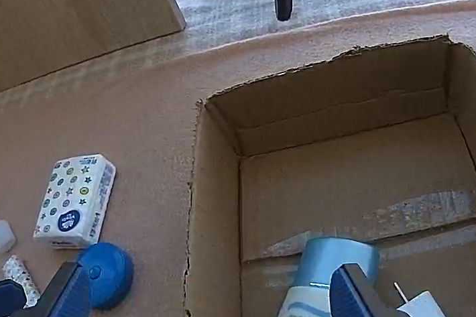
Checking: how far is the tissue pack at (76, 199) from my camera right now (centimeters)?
It's 30.8 centimeters away.
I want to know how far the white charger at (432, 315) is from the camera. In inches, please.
Estimated at 6.5 inches.
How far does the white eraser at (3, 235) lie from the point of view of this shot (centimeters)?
35.0 centimeters from the camera.
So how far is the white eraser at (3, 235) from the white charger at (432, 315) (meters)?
Around 0.350 meters, point to point.
